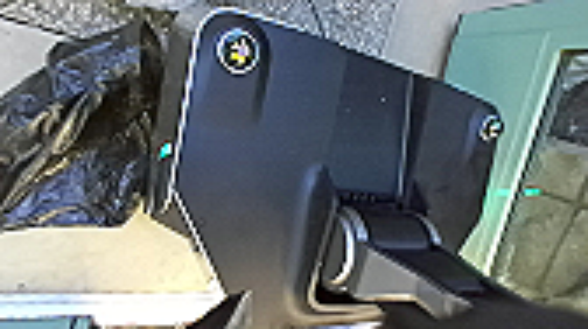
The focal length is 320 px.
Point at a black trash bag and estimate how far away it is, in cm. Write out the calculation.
Position in the image: (78, 113)
Edge pixels: (80, 43), (80, 222)
Apparent span = 222 - 43 = 179 px
True span ≈ 30.1 cm
Distance from the camera = focal length × true span / apparent span = 320 × 30.1 / 179 = 53.8 cm
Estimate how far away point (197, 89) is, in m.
0.392
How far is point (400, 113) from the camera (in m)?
0.601
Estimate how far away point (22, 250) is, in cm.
61.5
